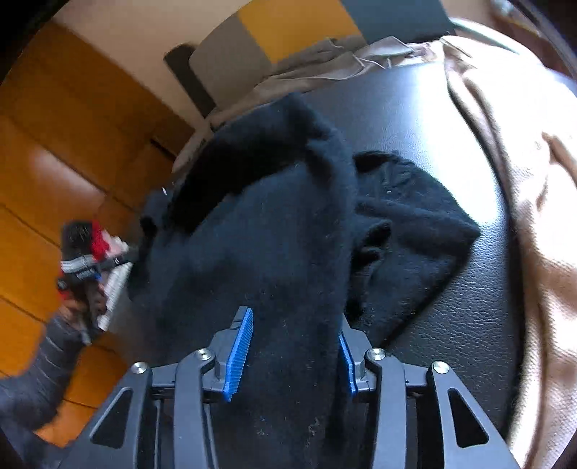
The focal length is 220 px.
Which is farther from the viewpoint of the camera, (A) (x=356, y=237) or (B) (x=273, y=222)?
(B) (x=273, y=222)

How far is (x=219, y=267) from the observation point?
18.3cm

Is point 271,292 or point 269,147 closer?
point 271,292

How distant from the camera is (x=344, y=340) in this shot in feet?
0.272

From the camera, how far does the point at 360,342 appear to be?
0.261 feet

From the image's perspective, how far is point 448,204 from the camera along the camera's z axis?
4.82 inches

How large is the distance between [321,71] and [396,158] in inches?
26.06

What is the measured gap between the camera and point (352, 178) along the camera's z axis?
0.146m

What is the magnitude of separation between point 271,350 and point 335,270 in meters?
0.058

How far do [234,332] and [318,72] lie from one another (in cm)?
80.9

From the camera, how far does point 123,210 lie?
3.185 ft

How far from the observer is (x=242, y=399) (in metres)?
0.109

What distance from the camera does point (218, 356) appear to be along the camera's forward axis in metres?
0.072

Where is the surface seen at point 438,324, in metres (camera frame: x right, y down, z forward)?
(0.087, 0.041, 0.101)

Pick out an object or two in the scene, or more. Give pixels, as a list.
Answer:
- beige knit garment (533, 201)

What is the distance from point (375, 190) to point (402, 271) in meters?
0.072

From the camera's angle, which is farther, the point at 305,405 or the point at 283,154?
the point at 283,154

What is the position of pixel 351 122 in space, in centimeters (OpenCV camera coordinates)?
(7.9, -16.2, 23.3)
